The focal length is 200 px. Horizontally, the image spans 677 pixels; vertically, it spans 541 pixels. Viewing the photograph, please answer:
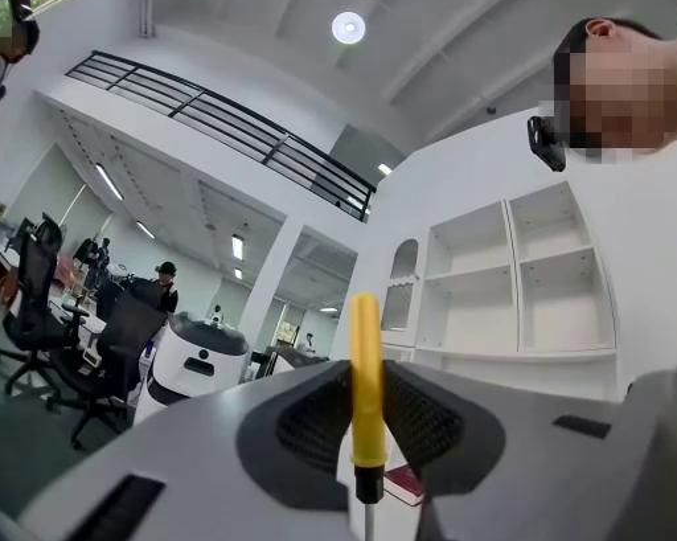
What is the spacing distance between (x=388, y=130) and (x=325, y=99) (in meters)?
1.414

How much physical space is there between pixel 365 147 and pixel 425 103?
5.298 feet

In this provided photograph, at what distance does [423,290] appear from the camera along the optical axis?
862 mm

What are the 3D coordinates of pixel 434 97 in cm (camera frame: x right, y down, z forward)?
(186.4, -355.6, 297.8)

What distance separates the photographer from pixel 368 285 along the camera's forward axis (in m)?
1.979

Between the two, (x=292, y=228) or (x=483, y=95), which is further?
(x=483, y=95)

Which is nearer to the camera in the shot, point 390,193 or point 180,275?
point 390,193

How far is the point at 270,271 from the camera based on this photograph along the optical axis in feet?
6.385

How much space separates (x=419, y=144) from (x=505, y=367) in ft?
15.968

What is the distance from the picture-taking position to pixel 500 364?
65.4 centimetres

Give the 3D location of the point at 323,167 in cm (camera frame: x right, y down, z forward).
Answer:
(-23.8, -146.7, 265.7)

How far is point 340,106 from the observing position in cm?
307.5

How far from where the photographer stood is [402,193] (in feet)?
6.837

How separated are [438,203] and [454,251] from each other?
0.641 m

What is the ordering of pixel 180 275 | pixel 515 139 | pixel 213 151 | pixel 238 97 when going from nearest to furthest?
pixel 515 139, pixel 213 151, pixel 238 97, pixel 180 275

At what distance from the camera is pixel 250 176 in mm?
2027

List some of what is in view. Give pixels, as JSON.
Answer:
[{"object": "yellow handle", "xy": [365, 373]}]

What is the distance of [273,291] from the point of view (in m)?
1.928
